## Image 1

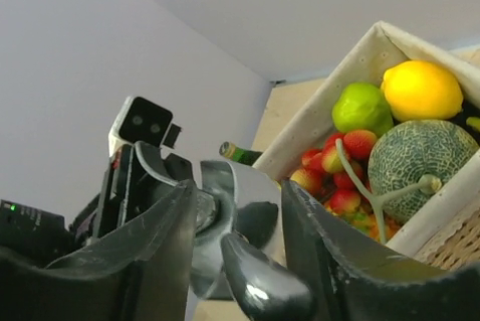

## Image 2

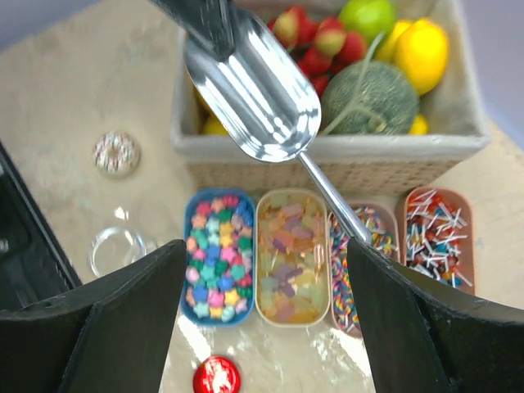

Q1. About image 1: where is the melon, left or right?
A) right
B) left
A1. A)

